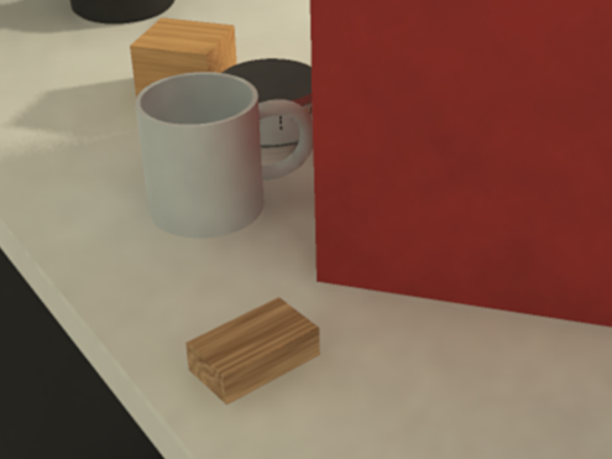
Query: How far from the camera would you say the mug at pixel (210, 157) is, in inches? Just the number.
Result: 25.1
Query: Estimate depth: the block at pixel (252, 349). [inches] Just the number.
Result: 21.4
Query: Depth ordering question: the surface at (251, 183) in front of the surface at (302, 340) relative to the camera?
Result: no
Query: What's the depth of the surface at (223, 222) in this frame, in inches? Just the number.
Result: 26.1
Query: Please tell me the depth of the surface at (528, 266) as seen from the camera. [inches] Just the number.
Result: 22.7
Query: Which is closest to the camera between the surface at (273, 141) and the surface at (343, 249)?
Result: surface at (343, 249)
